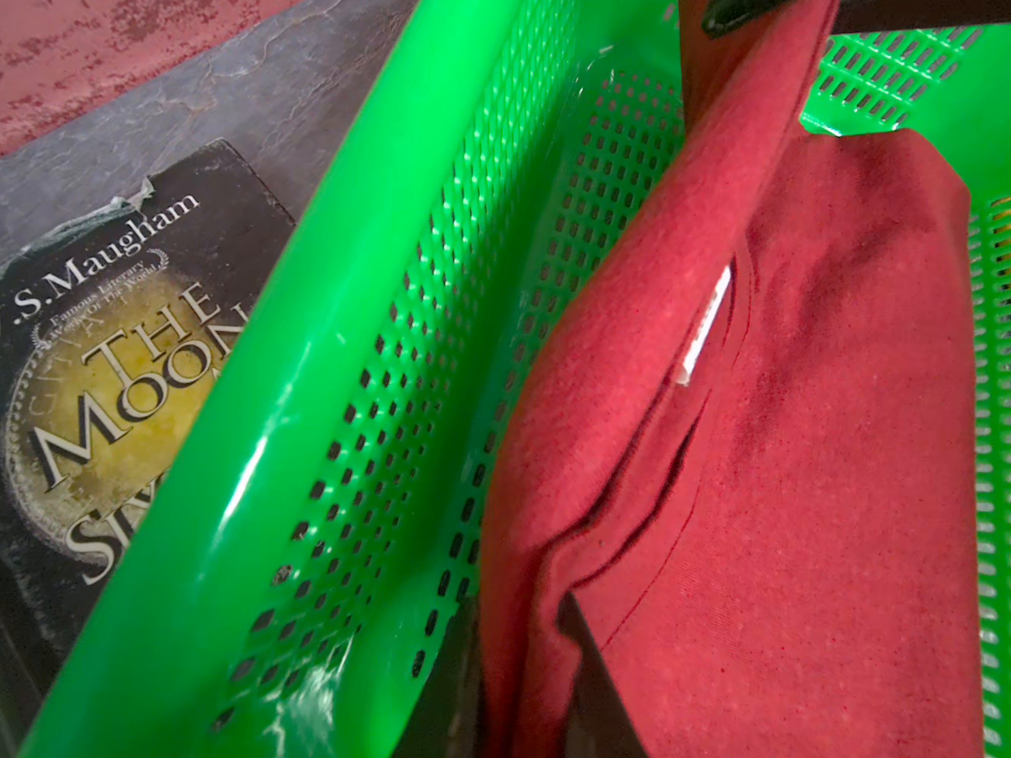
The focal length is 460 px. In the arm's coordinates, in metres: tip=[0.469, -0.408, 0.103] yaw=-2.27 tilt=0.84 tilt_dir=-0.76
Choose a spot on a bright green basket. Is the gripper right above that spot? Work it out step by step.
Bright green basket: at (325, 582)
Going straight down, the gripper lands at: (519, 614)
Gap right in the image ≈ -0.045 m
Gap up in the image ≈ 0.005 m
Image right, in the arm's axes = (cos(yaw), sin(yaw)) = (cos(-2.27), sin(-2.27)) = (-0.644, -0.765)
Image up, in the arm's axes = (-sin(yaw), cos(yaw)) = (0.765, -0.644)
Move = gap right × image right + gap up × image up = -0.045 × (-0.644, -0.765) + 0.005 × (0.765, -0.644) = (0.033, 0.031) m
Goal = tip + move = (0.469, -0.408) + (0.033, 0.031) = (0.502, -0.377) m
Length of the move = √(0.033² + 0.031²) = 0.045 m
Lined up (within 0.02 m)? 0.045 ≥ 0.02, so no
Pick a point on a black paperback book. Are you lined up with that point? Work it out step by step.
Black paperback book: at (51, 377)
Going straight down, the gripper lands at: (519, 614)
Gap right in the image ≈ -0.172 m
Gap up in the image ≈ 0.067 m
Image right, in the arm's axes = (cos(yaw), sin(yaw)) = (cos(-2.27), sin(-2.27)) = (-0.644, -0.765)
Image up, in the arm's axes = (-sin(yaw), cos(yaw)) = (0.765, -0.644)
Move = gap right × image right + gap up × image up = -0.172 × (-0.644, -0.765) + 0.067 × (0.765, -0.644) = (0.162, 0.088) m
Goal = tip + move = (0.469, -0.408) + (0.162, 0.088) = (0.631, -0.320) m
Length of the move = √(0.162² + 0.088²) = 0.184 m
Lined up (within 0.02 m)? 0.184 ≥ 0.02, so no
